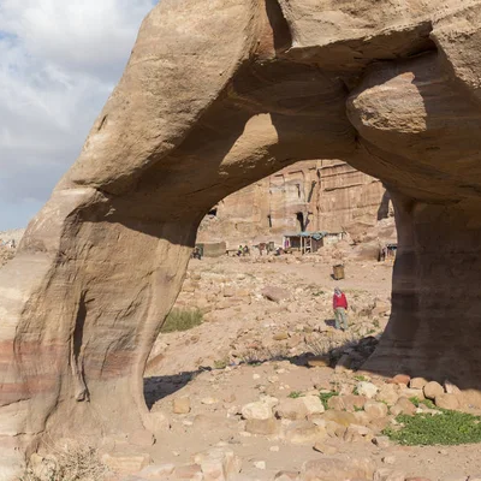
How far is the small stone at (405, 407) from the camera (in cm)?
635.0
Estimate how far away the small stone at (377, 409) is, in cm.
621.9
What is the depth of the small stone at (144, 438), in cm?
592.6
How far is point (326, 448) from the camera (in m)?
5.43
